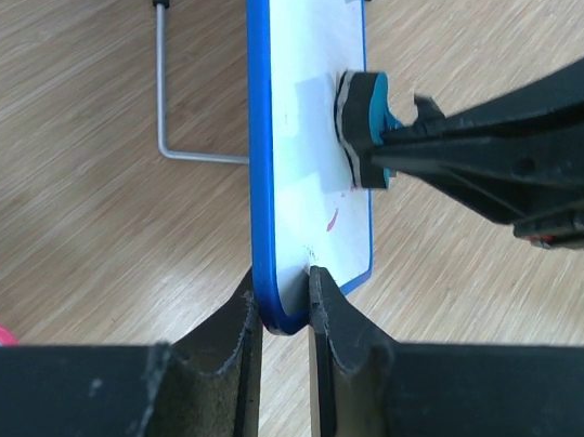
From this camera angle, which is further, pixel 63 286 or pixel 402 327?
pixel 402 327

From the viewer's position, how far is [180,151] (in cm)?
26.7

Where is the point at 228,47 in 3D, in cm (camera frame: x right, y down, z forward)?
(-4.3, -11.6, 28.7)

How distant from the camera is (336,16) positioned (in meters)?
0.200

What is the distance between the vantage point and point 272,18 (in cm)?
12.2

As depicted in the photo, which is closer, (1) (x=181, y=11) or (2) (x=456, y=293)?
(1) (x=181, y=11)

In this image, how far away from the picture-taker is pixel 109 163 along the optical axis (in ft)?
0.810

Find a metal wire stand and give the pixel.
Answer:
(163,100)

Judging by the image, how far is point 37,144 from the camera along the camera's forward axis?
0.230m

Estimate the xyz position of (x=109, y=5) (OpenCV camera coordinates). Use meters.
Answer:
(-0.108, -0.127, 0.253)

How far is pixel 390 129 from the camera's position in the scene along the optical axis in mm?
210

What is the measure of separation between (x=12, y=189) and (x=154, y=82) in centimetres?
10.0

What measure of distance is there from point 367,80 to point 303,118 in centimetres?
6.6

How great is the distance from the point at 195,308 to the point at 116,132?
0.380ft

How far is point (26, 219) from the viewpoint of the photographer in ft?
0.739

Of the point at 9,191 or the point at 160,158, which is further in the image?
the point at 160,158

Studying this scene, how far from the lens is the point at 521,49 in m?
0.448

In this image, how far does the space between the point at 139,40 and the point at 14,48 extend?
0.066 m
